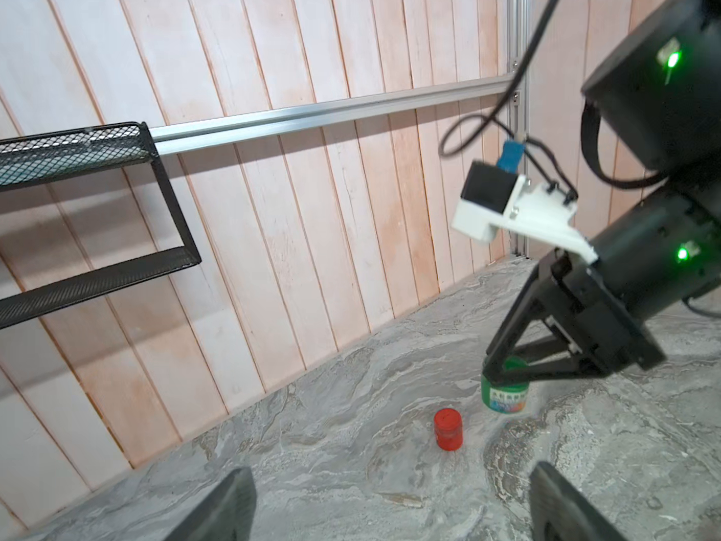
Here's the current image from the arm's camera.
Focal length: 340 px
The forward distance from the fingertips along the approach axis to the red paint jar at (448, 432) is 216 millimetres.
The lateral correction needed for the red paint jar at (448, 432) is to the right.
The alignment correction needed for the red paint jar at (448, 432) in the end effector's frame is 66 millimetres to the right and 233 millimetres down.
